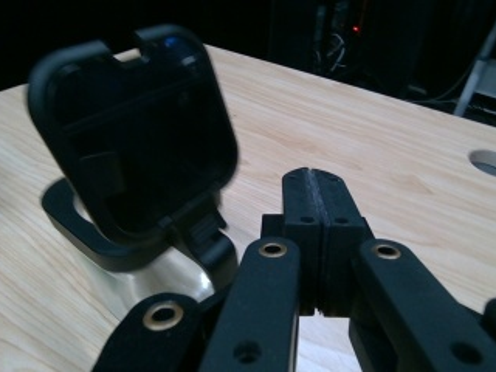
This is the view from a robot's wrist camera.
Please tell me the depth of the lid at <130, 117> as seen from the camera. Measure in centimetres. 12 cm
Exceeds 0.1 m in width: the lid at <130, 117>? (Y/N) N
